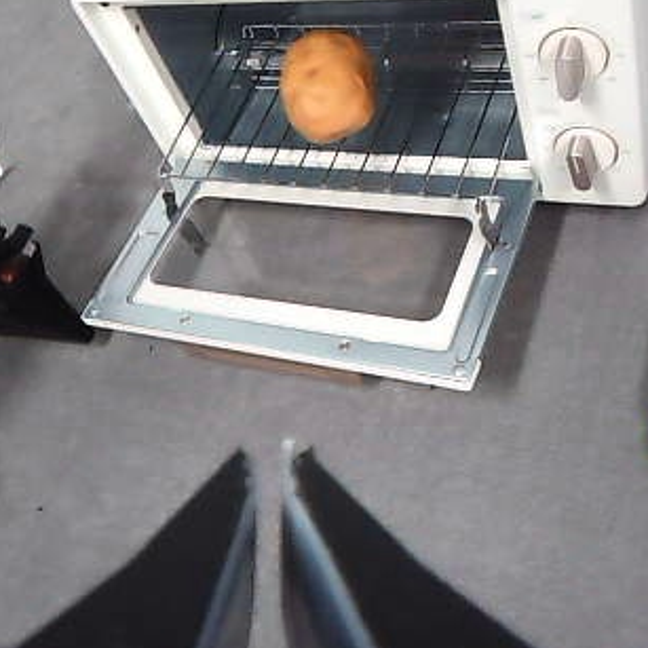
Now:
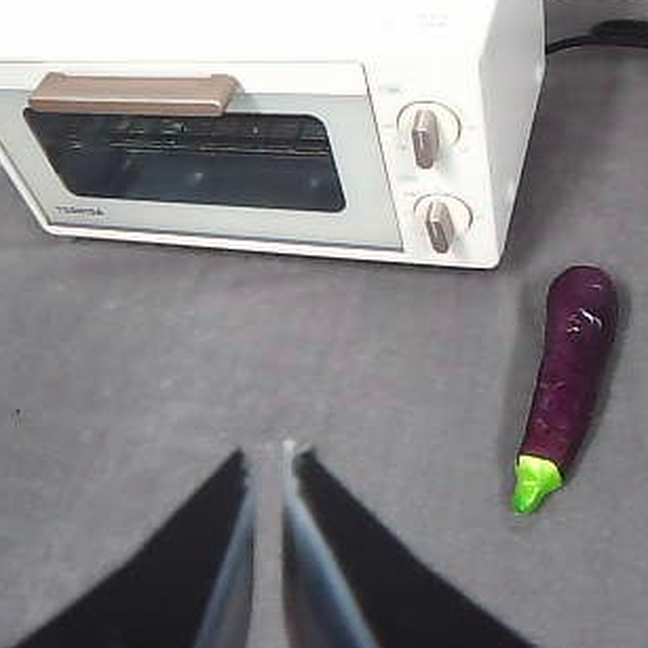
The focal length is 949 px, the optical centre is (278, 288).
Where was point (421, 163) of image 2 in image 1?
[563, 95]
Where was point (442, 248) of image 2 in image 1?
[584, 184]
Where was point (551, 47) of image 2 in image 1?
out of view
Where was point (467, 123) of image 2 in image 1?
[616, 50]
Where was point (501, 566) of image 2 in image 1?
[641, 515]
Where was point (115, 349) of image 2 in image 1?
[244, 288]
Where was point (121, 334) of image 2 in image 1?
[250, 273]
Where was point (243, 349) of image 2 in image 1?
[372, 289]
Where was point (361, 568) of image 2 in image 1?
on the gripper
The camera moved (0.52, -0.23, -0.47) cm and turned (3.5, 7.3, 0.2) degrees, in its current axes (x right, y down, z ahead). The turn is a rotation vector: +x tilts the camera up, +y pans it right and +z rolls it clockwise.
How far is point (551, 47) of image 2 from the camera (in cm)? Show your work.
Match in image 1: out of view, so can't triangulate
Depth by eye ≈ 79.2 cm
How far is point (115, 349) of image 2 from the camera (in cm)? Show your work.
Match in image 1: (244, 288)
Lens distortion: small
With the camera's turn undone = (244, 288) rotated by (-3.5, -7.3, -0.2) degrees = (122, 347)
Disparity in x = 122 − 115 = 7 px, too small to triangulate
Depth by eye ≈ 69.5 cm
